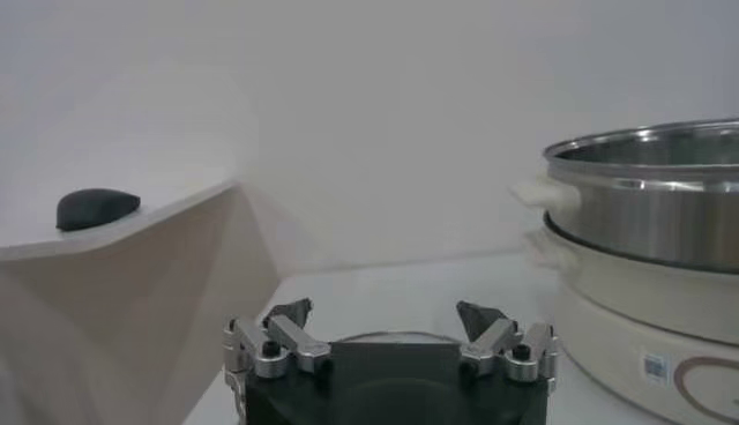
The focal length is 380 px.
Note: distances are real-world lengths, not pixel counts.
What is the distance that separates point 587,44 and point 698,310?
1.582 feet

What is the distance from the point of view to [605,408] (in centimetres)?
34.6

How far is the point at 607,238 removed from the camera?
31.0cm

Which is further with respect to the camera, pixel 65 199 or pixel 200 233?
pixel 200 233

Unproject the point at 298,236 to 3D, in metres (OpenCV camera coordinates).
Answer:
(-0.140, 0.042, 0.731)

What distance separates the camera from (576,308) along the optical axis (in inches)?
14.47

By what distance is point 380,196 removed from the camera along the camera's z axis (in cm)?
69.5

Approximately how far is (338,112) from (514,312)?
0.42m

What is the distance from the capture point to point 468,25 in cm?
60.4

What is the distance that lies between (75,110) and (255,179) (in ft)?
1.17

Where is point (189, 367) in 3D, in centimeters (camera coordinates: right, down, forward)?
(-40.3, 34.1, 83.8)

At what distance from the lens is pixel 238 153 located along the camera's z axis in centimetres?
69.4

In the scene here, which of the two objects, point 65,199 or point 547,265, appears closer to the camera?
point 547,265

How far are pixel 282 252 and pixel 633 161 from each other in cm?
58.5

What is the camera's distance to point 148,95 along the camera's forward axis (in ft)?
2.22

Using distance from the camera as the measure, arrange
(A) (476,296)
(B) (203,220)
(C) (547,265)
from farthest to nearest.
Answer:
(B) (203,220) → (A) (476,296) → (C) (547,265)

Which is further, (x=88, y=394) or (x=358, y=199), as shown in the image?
(x=88, y=394)

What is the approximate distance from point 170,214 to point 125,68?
34.1cm

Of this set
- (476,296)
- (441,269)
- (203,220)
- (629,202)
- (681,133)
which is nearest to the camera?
(629,202)

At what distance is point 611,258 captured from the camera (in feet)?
1.00

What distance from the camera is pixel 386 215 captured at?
0.70 m

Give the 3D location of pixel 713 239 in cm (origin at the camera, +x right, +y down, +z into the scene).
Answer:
(23.4, 1.7, 25.7)

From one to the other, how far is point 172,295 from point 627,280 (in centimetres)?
79.5
